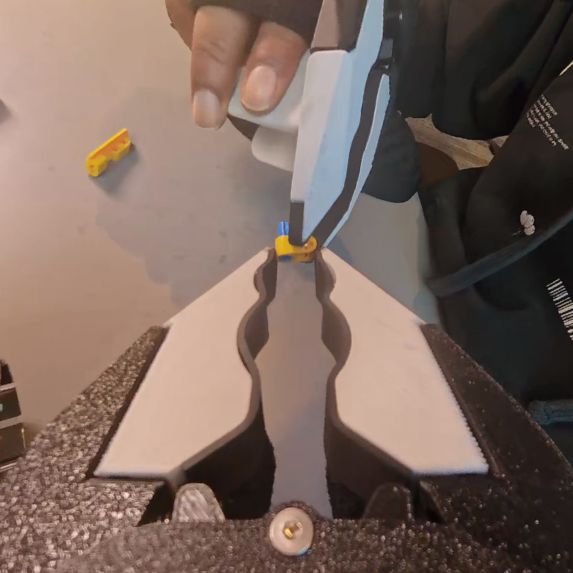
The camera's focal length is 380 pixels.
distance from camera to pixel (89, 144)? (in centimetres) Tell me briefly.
Pixel (89, 144) is at a depth of 22.0 centimetres.
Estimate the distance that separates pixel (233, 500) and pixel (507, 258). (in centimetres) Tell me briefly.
Going straight from pixel (233, 500) to pixel (507, 258) covers 20.0 centimetres.
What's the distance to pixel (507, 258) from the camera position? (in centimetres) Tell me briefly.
Pixel (507, 258) appears at a camera distance of 22.3 centimetres.
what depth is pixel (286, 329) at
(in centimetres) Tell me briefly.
From where the picture was taken, pixel (286, 329) is about 21.4 centimetres away.
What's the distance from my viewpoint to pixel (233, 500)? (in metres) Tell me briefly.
In this image, the depth of pixel (233, 500) is roughly 0.160 metres.
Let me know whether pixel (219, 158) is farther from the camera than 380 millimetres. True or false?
false
